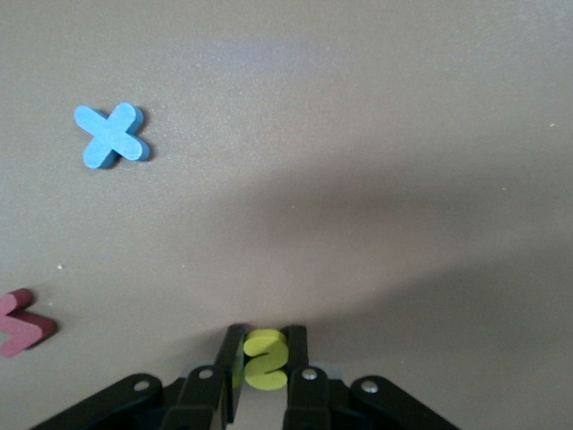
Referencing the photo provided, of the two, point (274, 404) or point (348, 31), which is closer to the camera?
point (348, 31)

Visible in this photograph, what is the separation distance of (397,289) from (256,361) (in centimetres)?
6.8

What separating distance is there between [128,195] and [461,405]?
17.9cm

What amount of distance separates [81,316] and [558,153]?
22.1 centimetres

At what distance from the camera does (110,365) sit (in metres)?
0.167

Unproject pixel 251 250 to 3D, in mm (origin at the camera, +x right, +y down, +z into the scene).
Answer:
(-15, 16, 157)

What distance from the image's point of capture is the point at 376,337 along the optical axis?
159 mm

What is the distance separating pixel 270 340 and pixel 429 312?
7.1 cm

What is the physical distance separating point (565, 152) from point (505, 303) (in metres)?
0.068

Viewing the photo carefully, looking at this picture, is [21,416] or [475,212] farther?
[21,416]

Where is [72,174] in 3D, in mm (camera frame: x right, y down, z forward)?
(-94, -18, 157)

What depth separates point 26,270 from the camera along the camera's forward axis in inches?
6.43

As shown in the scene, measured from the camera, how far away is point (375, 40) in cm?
14.4

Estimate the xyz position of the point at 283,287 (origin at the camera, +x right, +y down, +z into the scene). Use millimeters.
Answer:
(-1, 32, 158)

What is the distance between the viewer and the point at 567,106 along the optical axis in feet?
0.471

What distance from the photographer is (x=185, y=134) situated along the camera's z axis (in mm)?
153

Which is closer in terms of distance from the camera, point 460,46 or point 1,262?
point 460,46

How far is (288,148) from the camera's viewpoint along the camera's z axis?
0.496 feet

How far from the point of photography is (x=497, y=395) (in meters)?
0.160

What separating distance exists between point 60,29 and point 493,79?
0.591ft

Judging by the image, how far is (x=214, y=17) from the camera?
0.480 feet
